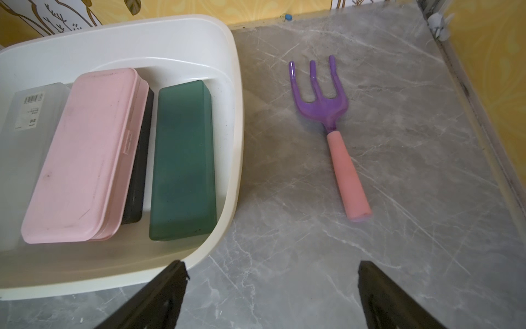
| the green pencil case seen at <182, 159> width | 0.08 metres |
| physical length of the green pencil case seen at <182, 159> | 0.20 metres |
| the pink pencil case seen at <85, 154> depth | 0.21 metres |
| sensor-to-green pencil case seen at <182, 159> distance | 0.23 metres |
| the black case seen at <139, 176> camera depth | 0.24 metres |
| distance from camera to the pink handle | 0.24 metres |
